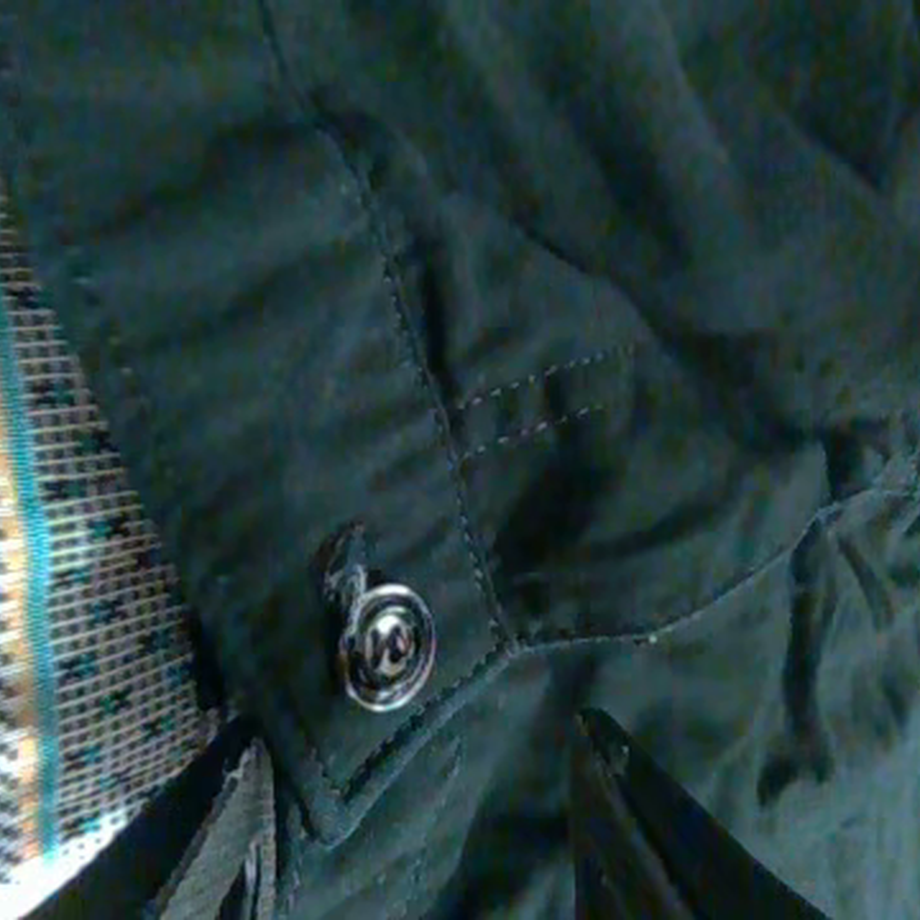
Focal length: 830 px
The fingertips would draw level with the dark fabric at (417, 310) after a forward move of 3 cm.
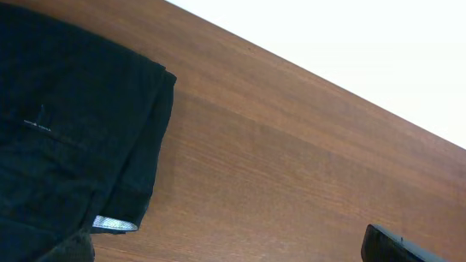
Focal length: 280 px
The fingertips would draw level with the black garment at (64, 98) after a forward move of 23 cm.
